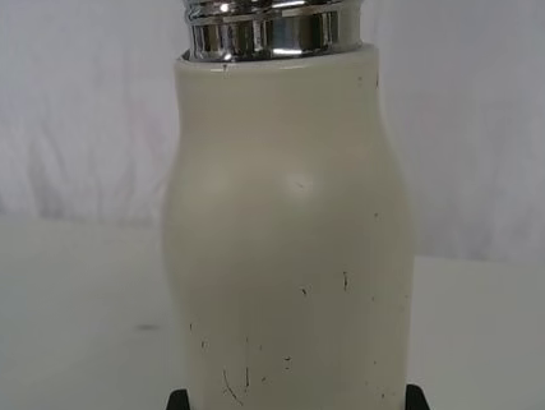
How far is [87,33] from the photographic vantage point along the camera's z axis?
1.850 feet

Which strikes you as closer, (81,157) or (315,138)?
(315,138)

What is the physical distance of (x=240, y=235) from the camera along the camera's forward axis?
0.113 meters

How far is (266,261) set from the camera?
113mm

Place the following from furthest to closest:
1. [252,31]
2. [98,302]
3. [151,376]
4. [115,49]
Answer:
[115,49]
[98,302]
[151,376]
[252,31]

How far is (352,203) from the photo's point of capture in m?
0.116

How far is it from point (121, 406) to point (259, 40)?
272mm

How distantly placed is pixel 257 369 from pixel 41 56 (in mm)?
581

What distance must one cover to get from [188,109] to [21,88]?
59.1 cm

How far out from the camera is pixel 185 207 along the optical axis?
12.1 centimetres

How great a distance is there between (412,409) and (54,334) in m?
0.325

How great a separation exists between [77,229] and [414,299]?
41.5 cm

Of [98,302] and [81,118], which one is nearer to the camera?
[98,302]

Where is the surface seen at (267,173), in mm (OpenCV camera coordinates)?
(-1, -7, 111)

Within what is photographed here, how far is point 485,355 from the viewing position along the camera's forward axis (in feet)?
1.075

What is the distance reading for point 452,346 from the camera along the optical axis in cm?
34.0

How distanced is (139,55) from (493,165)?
0.377 metres

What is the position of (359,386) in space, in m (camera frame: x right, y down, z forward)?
(0.023, 0.049, 0.131)

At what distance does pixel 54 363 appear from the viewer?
0.357m

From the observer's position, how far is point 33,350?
1.223ft

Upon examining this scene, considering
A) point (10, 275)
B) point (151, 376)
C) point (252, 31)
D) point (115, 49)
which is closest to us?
point (252, 31)

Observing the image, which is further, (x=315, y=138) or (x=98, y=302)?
(x=98, y=302)

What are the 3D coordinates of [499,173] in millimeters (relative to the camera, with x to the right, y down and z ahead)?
(211, -29, 466)
